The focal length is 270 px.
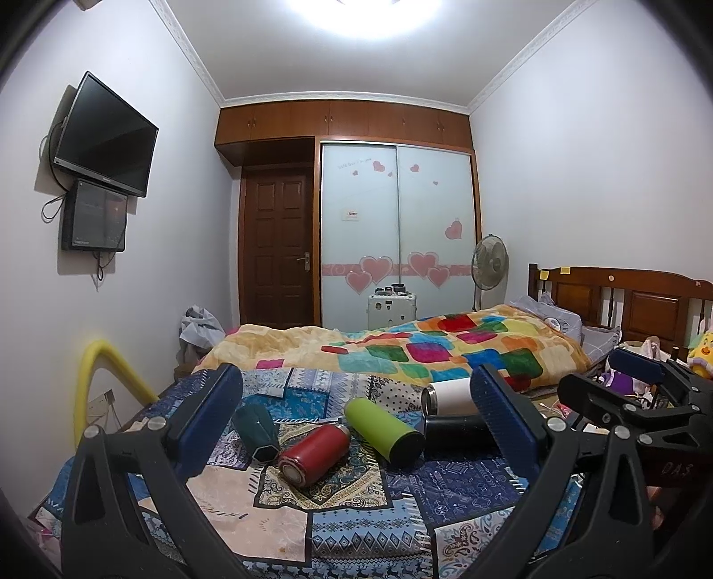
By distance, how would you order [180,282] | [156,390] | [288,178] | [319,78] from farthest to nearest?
[288,178] > [319,78] > [180,282] > [156,390]

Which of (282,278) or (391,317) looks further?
(282,278)

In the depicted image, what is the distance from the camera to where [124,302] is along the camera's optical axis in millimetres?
1059

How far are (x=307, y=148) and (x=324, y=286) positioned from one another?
1.391 m

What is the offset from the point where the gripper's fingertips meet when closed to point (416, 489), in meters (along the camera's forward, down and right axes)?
(0.161, 0.241, 0.081)

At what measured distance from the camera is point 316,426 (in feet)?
1.572

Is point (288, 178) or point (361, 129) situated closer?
point (361, 129)

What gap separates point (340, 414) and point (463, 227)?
2230 millimetres

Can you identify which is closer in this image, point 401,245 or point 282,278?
point 401,245

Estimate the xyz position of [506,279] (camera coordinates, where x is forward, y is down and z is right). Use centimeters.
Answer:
(204.9, -6.4, 123.7)

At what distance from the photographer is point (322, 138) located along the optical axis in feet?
7.308

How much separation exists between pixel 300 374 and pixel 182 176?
181.8cm

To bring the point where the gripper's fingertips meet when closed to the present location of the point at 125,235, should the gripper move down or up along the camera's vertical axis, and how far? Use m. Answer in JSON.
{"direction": "up", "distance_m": 0.309}

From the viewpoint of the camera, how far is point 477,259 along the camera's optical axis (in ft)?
6.182

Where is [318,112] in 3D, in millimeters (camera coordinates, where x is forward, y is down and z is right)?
(2202, -1644, -366)

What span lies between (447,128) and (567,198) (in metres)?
1.552

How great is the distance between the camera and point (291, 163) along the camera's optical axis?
2815 mm

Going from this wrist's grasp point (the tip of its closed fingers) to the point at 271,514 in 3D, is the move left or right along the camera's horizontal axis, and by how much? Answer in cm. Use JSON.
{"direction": "left", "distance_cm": 10.6}

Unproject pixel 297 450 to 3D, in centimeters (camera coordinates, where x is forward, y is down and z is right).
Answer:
(32.3, 22.5, -8.2)

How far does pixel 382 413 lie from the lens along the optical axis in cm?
42.6

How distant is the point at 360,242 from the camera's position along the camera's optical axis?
2.369 m

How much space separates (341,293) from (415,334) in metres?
1.306

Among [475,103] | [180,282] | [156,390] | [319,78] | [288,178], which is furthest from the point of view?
[288,178]

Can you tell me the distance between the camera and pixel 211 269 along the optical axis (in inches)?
90.88

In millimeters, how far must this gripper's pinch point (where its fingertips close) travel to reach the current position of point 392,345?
914

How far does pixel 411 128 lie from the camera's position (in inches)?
90.20

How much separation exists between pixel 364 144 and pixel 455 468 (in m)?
2.531
